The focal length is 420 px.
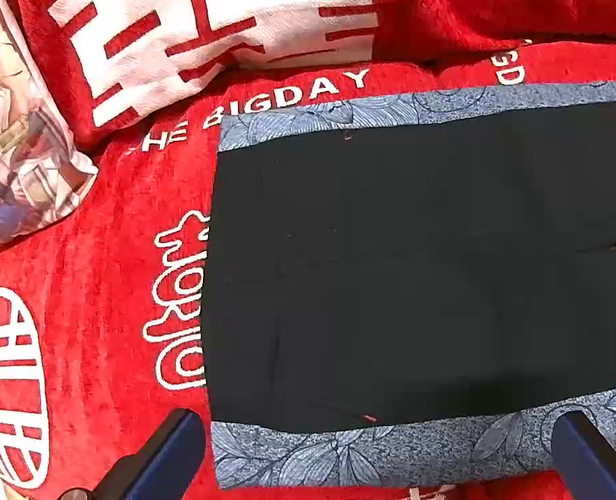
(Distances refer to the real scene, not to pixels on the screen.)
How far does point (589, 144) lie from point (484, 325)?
0.216m

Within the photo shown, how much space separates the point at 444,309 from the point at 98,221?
388 mm

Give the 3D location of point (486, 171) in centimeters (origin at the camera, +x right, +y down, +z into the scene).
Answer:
(16.0, -7.4, 34.9)

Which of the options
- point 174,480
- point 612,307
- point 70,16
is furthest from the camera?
point 70,16

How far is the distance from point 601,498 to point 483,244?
278mm

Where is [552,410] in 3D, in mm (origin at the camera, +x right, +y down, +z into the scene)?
(187, 123, 263)

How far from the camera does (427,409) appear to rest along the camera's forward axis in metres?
0.291

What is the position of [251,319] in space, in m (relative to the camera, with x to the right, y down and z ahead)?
(-0.048, 0.058, 0.345)

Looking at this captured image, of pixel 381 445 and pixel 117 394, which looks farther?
pixel 117 394

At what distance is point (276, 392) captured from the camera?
317 millimetres

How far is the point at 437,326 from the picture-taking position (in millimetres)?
309

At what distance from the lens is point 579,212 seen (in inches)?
12.10

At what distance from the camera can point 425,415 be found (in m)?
0.290

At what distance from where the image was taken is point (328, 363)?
0.318 m

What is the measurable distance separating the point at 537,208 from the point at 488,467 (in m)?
0.223

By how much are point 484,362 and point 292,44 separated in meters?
0.366

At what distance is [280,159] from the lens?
40.0 cm

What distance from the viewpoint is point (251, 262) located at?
0.366 m

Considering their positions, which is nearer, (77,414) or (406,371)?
(406,371)

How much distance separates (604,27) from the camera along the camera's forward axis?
35.2cm

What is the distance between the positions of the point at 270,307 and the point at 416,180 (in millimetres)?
172

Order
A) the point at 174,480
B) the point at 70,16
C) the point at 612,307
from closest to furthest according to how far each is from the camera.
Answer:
the point at 174,480 → the point at 612,307 → the point at 70,16

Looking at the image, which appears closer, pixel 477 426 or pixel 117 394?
pixel 477 426
